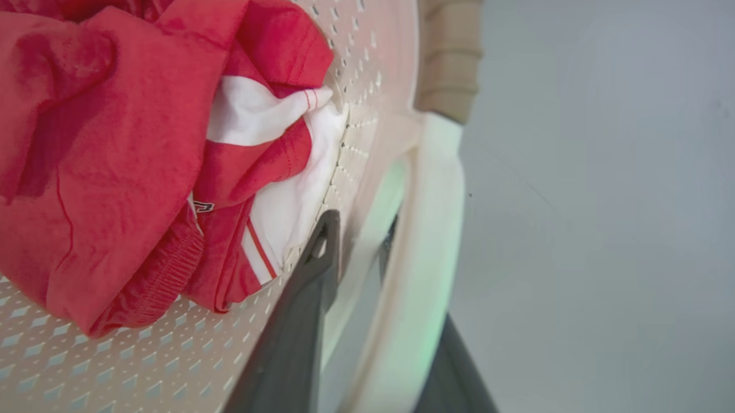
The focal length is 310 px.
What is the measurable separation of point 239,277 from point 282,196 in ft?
0.202

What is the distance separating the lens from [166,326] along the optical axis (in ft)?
0.618

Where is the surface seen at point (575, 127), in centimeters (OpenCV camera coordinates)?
(17.4, -6.7, 26.5)

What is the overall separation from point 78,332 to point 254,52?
19.9 centimetres

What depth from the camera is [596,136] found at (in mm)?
267

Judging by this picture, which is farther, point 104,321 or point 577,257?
point 577,257

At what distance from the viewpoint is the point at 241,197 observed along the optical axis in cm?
19.3

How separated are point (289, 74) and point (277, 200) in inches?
3.22

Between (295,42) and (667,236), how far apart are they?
33.8 cm

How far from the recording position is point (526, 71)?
256 mm

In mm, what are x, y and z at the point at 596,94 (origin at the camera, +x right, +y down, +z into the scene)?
(191, -94, 263)

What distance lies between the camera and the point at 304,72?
18.8 cm

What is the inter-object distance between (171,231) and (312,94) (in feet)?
0.388

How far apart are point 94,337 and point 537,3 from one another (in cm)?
38.4

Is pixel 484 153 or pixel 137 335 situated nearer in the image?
pixel 137 335

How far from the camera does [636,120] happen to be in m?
0.269

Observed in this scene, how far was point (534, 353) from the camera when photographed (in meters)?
0.271

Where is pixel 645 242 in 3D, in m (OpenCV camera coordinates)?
(0.241, 0.031, 0.276)

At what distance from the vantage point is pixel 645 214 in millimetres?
277

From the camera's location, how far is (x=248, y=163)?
0.615ft
